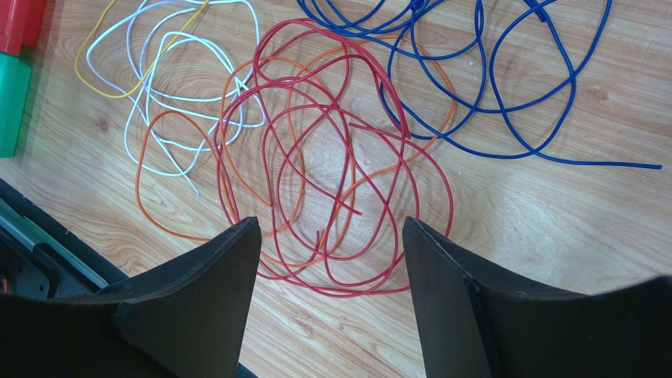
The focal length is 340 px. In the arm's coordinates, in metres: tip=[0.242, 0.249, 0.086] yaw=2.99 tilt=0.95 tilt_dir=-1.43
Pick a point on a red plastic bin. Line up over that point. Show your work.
Red plastic bin: pixel (22, 34)
Where the gripper would land: (373, 215)
Offset right in the image ≈ -0.326 m
Offset up in the image ≈ 0.162 m
Image right, in the arm's axes = (cos(yaw), sin(yaw)) = (cos(2.99), sin(2.99)) = (-0.989, 0.151)
Image up, in the arm's axes = (-sin(yaw), cos(yaw)) = (-0.151, -0.989)
Move = offset right × image right + offset up × image up = -0.326 × (-0.989, 0.151) + 0.162 × (-0.151, -0.989) = (0.298, -0.209) m
Goal = tip + move = (0.242, 0.249) + (0.298, -0.209) = (0.540, 0.040) m
Distance to move = √(0.298² + (-0.209)²) = 0.364 m
Lined up already (within 0.02 m)? 0.364 ≥ 0.02, so no
